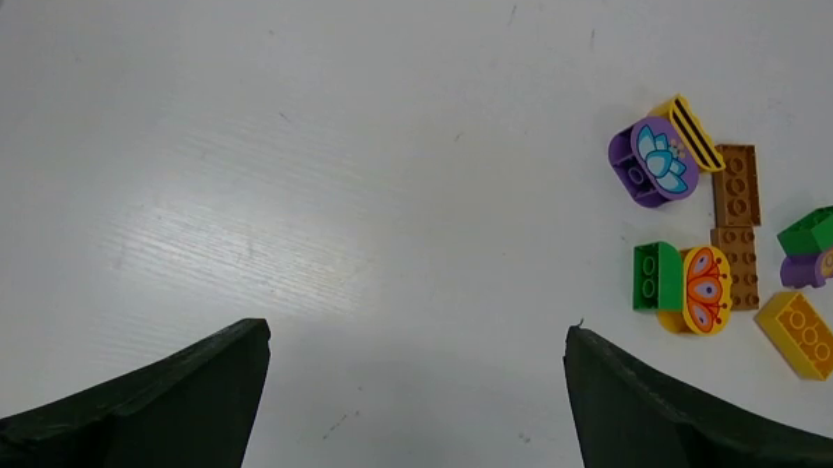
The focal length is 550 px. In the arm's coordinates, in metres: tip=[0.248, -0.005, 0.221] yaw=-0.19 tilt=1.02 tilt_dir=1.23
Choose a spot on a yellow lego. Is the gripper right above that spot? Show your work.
Yellow lego: at (787, 319)
Where the gripper would land: (349, 337)
Gap right in the image ≈ 0.321 m
Gap up in the image ≈ 0.015 m
Image right, in the arm's axes = (cos(yaw), sin(yaw)) = (cos(-0.19), sin(-0.19)) = (0.982, -0.189)
Image up, in the arm's axes = (-sin(yaw), cos(yaw)) = (0.189, 0.982)
Move = gap right * image right + gap up * image up = 0.321 * (0.982, -0.189) + 0.015 * (0.189, 0.982) = (0.318, -0.046) m
Goal = tip + move = (0.248, -0.005) + (0.318, -0.046) = (0.566, -0.051) m
Length of the move = sqrt(0.318^2 + (-0.046)^2) = 0.321 m
Lined up (within 0.02 m)? 0.321 >= 0.02, so no
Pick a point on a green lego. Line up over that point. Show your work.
Green lego: at (656, 261)
Where the gripper would land: (349, 337)
Gap right in the image ≈ 0.207 m
Gap up in the image ≈ 0.053 m
Image right, in the arm's axes = (cos(yaw), sin(yaw)) = (cos(-0.19), sin(-0.19)) = (0.982, -0.189)
Image up, in the arm's axes = (-sin(yaw), cos(yaw)) = (0.189, 0.982)
Move = gap right * image right + gap up * image up = 0.207 * (0.982, -0.189) + 0.053 * (0.189, 0.982) = (0.213, 0.013) m
Goal = tip + move = (0.248, -0.005) + (0.213, 0.013) = (0.461, 0.008) m
Length of the move = sqrt(0.213^2 + 0.013^2) = 0.213 m
Lined up before moving (within 0.02 m)? 0.213 >= 0.02, so no
